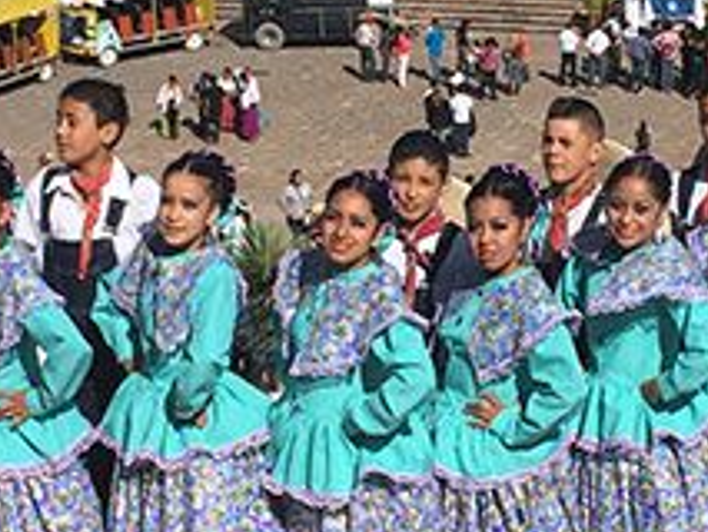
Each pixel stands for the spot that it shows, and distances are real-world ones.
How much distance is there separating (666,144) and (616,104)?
1.86m

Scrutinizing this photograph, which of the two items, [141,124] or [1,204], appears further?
[141,124]

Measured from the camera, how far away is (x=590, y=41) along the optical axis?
29.7 metres

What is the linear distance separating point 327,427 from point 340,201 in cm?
68

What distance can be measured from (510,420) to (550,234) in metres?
0.80

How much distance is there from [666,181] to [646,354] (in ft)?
1.76

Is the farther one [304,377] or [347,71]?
[347,71]

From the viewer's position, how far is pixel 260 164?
27291 mm

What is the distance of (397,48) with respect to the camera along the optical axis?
98.9ft

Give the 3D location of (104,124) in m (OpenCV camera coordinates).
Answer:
(-0.80, -0.45, 7.63)

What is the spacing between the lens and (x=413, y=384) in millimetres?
7089

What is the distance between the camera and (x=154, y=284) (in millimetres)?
7137

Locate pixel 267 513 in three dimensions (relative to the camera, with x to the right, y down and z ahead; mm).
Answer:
(-263, 755, 7284)

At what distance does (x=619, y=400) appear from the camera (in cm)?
729

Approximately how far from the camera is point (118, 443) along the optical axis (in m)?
7.26

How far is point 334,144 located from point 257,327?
19.6 m

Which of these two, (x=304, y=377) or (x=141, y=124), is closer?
(x=304, y=377)

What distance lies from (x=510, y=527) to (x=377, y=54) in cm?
2358

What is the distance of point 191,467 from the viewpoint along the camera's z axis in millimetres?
7150

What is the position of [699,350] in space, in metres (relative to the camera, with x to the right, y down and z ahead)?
(1.05, 0.26, 7.20)

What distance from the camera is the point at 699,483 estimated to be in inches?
291
